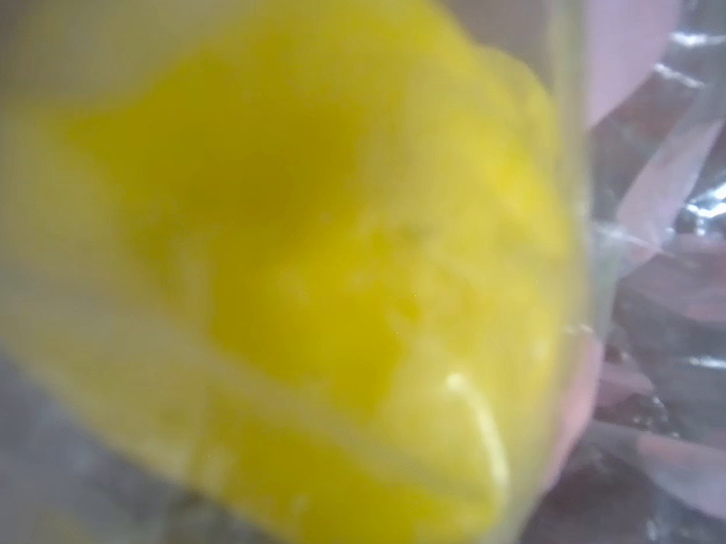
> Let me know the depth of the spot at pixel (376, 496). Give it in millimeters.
73mm
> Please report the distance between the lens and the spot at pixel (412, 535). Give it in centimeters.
7.3cm
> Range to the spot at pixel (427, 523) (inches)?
2.9in
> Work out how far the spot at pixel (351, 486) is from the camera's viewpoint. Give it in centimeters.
7.2cm
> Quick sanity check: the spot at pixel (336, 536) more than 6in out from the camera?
No
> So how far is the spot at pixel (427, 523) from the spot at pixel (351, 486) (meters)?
0.016m
